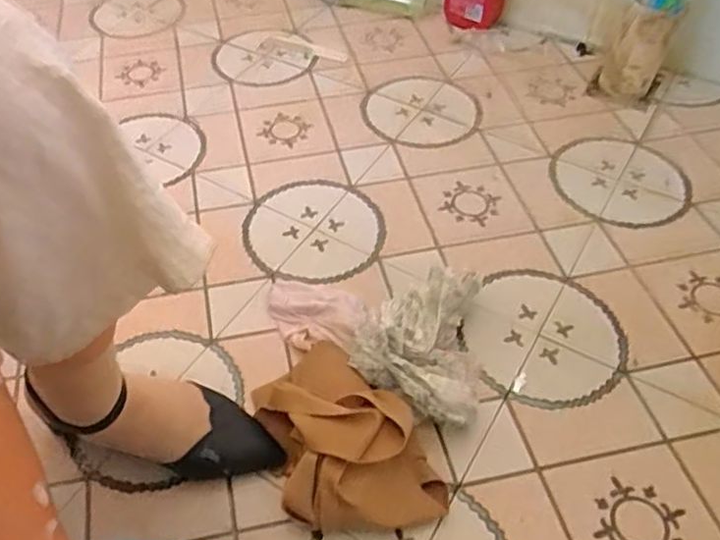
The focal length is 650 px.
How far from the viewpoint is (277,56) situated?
1.071 meters

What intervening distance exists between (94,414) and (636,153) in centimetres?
77.0

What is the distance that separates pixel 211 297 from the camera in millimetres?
755

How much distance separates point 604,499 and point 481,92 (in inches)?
24.49

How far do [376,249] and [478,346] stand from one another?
0.175m

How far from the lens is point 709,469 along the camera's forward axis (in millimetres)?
631

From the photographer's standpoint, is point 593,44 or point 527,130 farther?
point 593,44

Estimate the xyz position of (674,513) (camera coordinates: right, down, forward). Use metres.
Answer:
(0.276, 0.214, 0.607)

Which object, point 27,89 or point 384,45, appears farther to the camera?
point 384,45

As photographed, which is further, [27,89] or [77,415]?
[77,415]

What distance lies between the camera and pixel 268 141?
935 millimetres

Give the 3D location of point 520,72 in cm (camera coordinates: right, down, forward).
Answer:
(25.5, -31.7, 106.2)

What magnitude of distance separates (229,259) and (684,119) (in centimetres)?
68.8

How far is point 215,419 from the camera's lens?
61.4 cm

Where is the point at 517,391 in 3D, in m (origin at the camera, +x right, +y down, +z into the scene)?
(0.160, 0.124, 0.688)

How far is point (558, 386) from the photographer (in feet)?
2.258

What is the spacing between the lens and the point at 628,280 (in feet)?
2.598

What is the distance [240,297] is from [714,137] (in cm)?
69.9

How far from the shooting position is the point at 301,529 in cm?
59.3

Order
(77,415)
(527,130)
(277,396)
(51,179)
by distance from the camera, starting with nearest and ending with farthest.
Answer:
(51,179)
(77,415)
(277,396)
(527,130)

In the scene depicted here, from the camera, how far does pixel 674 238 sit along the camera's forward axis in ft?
2.708

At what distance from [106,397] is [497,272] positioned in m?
0.463

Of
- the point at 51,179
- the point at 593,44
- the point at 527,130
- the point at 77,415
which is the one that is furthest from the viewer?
the point at 593,44
